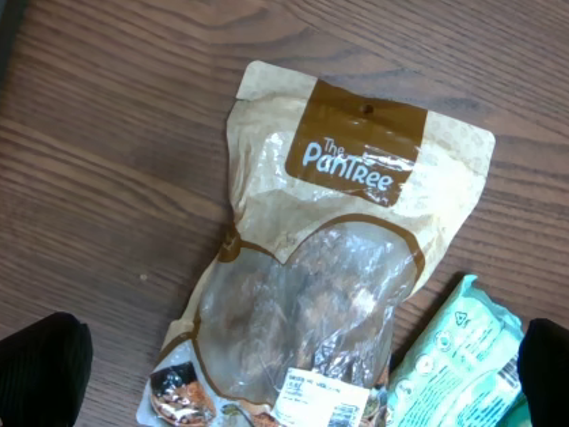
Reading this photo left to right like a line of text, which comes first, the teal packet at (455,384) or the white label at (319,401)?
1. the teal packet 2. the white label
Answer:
2
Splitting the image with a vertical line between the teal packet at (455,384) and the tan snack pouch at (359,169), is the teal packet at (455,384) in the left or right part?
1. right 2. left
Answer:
1
